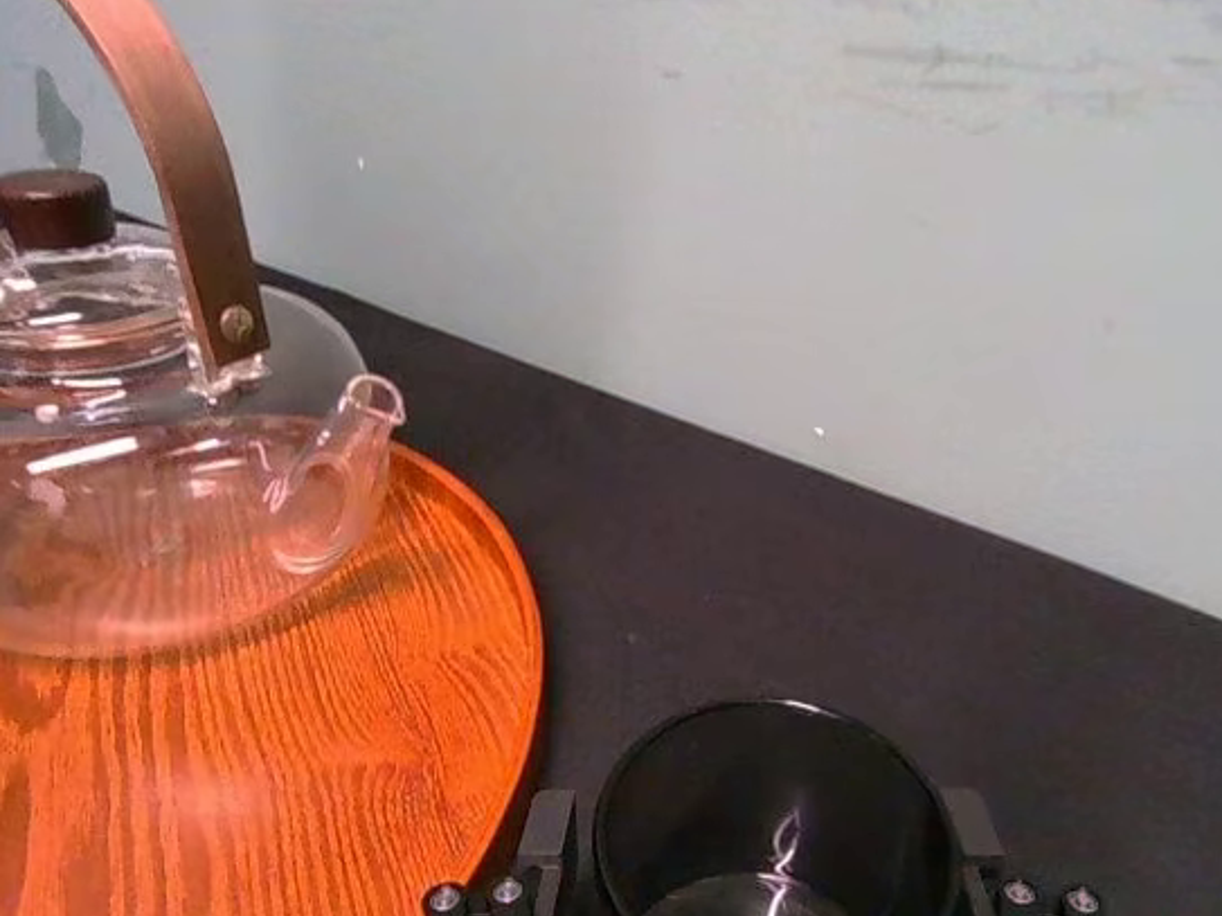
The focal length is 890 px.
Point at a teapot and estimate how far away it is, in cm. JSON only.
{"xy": [196, 424], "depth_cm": 23.6}
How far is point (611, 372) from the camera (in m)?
0.438
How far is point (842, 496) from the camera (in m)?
0.370
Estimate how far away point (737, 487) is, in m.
0.370
